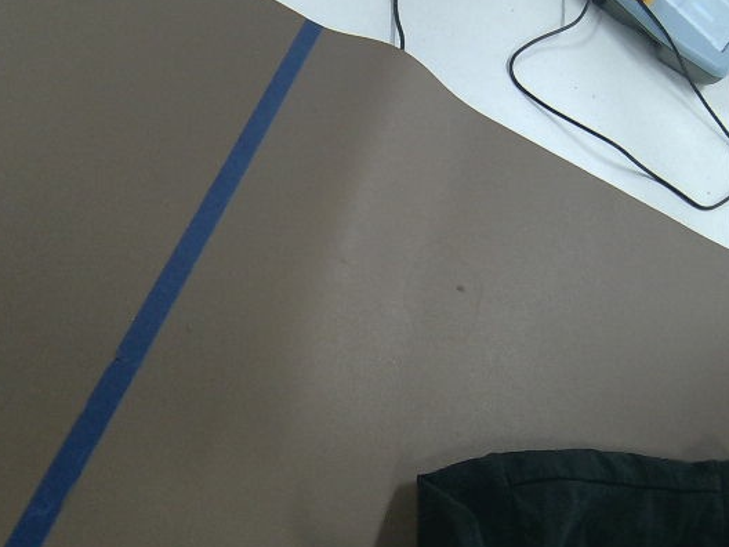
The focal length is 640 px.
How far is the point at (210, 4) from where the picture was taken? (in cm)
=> 33.3 centimeters
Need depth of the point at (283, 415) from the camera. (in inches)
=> 10.0 inches
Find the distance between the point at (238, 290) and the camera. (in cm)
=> 27.0 centimeters
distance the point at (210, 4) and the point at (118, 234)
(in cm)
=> 14.2 centimeters
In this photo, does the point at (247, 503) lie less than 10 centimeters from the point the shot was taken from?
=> no
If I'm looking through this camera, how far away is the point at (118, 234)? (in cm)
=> 26.3 centimeters
